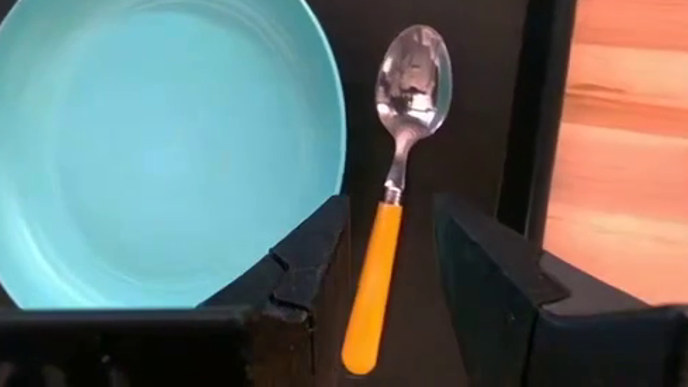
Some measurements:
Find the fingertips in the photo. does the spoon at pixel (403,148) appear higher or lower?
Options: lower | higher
higher
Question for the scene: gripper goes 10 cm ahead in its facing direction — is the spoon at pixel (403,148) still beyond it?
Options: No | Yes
Yes
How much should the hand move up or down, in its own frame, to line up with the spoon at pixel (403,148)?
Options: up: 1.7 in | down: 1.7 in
down: 1.7 in
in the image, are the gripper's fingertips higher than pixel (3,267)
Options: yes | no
yes
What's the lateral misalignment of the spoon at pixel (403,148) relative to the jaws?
Right: 0.7 in
